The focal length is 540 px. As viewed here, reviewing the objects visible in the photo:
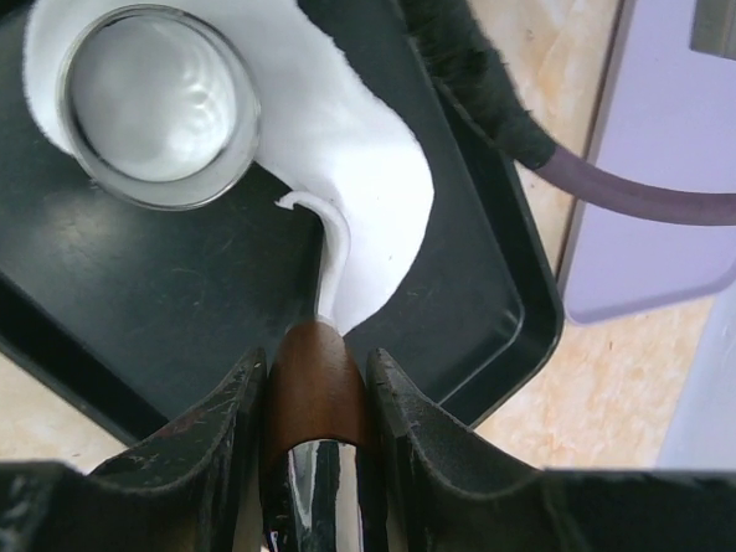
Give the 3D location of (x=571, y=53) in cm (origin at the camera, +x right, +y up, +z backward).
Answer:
(11.5, 12.6, -31.0)

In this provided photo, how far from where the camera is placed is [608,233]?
0.383 metres

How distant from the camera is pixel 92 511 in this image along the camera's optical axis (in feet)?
0.117

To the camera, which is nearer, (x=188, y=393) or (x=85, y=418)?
(x=85, y=418)

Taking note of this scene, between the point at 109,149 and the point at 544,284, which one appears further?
the point at 544,284

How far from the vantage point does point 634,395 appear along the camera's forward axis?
0.503m

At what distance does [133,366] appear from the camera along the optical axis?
0.257 m

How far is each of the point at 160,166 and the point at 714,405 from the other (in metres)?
0.568

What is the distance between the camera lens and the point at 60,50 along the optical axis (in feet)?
0.624

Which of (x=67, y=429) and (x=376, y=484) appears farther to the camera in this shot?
(x=67, y=429)

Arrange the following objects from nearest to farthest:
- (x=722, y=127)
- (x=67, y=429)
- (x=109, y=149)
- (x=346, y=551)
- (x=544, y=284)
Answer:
(x=346, y=551) → (x=109, y=149) → (x=67, y=429) → (x=544, y=284) → (x=722, y=127)

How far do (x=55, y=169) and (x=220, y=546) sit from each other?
195mm

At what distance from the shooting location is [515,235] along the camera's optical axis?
0.326 metres

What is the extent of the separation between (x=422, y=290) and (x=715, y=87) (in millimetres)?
248

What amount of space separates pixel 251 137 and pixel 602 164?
9.19 inches

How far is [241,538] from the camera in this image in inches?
3.02

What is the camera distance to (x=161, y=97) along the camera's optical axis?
213 mm

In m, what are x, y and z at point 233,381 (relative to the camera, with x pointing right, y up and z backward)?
(-0.028, -0.022, -0.111)

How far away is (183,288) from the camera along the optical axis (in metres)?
0.253

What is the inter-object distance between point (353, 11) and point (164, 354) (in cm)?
18.5

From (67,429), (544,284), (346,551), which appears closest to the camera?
(346,551)

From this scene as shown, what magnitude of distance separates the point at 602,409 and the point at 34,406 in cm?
44.3

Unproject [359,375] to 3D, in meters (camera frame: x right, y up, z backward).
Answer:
(-0.002, -0.023, -0.123)
